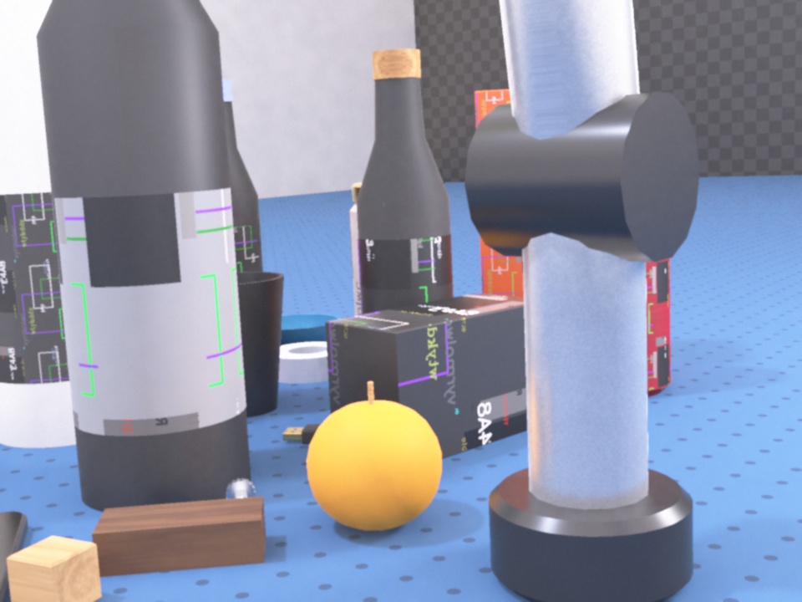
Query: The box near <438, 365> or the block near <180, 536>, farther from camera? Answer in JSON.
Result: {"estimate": "box"}
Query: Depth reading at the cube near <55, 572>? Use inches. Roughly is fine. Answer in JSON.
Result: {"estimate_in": 15}
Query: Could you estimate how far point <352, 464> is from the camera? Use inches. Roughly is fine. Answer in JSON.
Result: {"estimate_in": 17}
